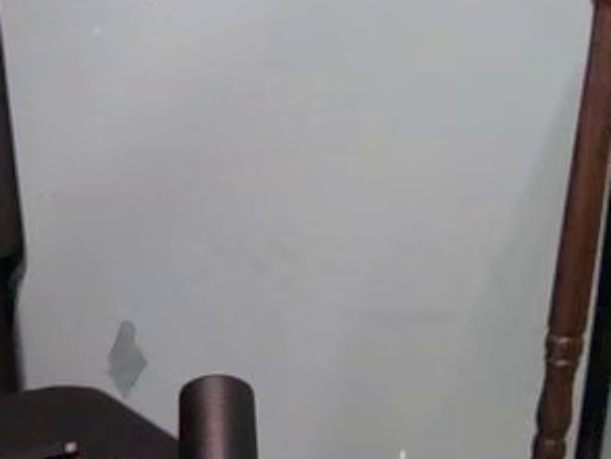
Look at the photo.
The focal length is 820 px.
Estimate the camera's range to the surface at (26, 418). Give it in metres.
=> It's about 0.635 m away.
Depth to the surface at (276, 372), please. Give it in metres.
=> Around 0.586 m.
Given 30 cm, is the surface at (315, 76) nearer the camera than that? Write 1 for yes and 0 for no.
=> 0
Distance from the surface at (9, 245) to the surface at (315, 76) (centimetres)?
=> About 42.7 cm apart.
